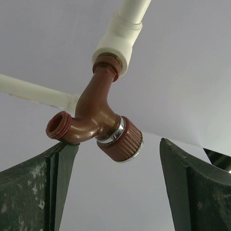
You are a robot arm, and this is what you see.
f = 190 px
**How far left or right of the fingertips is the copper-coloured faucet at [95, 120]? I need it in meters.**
0.015 meters to the left

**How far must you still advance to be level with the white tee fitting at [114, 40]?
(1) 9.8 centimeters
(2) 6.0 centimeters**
1

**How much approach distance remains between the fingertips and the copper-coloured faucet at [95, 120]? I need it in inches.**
0.4 inches

